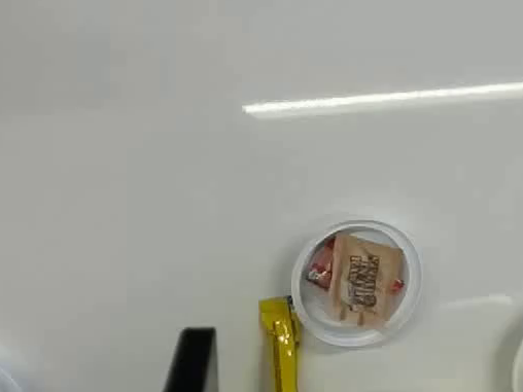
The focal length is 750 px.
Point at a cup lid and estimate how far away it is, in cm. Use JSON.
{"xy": [316, 312], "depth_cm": 53.3}
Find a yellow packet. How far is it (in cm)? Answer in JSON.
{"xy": [283, 366], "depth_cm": 52.3}
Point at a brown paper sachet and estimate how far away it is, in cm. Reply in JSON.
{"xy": [367, 281], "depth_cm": 50.9}
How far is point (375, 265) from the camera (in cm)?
50.9
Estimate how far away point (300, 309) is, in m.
0.526
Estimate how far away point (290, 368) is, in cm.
52.4
